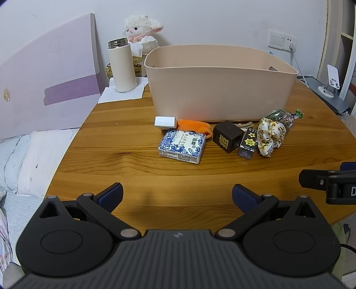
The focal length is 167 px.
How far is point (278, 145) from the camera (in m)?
0.258
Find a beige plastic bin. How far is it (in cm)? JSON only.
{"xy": [218, 89], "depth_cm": 25.5}
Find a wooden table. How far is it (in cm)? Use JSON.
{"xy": [178, 175], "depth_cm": 23.9}
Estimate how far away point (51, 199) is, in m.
0.074
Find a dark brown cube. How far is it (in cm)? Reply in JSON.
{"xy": [227, 136], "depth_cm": 24.7}
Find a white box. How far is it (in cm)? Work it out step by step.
Pixel: (165, 122)
Opposite edges: (154, 123), (177, 123)
Span in pixels = 177 - 154 = 23 px
Physical span ≈ 3.5 cm
Distance = focal length * physical span / span in pixels = 167 * 3.5 / 23 = 25.4 cm
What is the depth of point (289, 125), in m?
0.264
